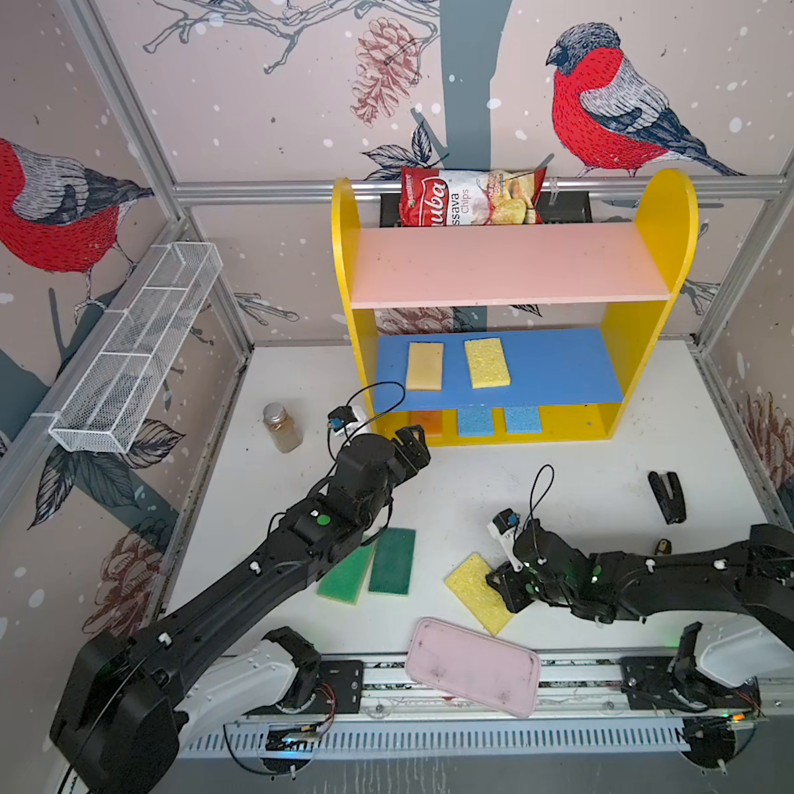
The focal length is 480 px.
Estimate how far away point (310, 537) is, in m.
0.554
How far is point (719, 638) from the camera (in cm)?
60.3
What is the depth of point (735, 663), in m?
0.579
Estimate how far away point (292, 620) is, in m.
0.803
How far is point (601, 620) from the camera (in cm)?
62.3
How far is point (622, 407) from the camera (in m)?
0.961
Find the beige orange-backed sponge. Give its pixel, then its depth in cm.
(424, 372), 96.2 cm
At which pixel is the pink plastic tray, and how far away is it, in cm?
(453, 661), 74.9 cm
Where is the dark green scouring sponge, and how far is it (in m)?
(394, 553), 0.869 m
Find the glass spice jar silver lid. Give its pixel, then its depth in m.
(286, 435), 0.980 m
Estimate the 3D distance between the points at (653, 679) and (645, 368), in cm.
50.2
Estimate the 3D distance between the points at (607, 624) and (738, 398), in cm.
75.2
